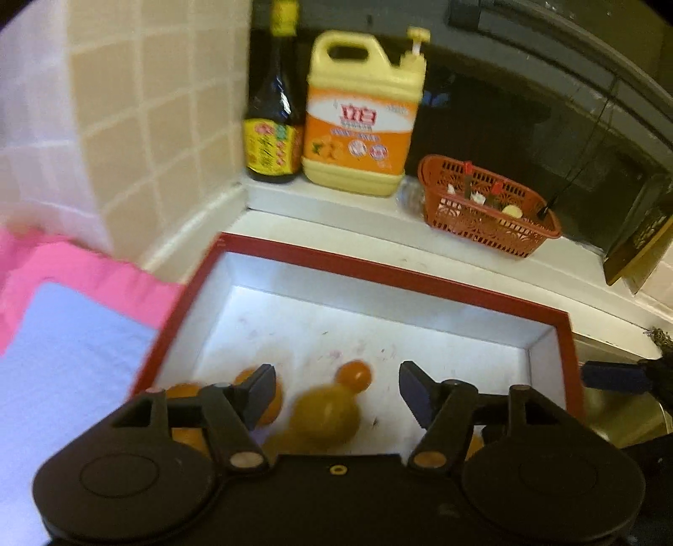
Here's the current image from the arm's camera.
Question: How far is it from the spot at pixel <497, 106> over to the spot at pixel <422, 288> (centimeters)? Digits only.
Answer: 32.2

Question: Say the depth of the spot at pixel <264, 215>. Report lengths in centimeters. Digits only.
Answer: 45.1

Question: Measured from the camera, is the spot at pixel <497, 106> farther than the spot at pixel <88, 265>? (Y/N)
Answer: Y

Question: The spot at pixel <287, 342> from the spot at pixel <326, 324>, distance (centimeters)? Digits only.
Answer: 3.7

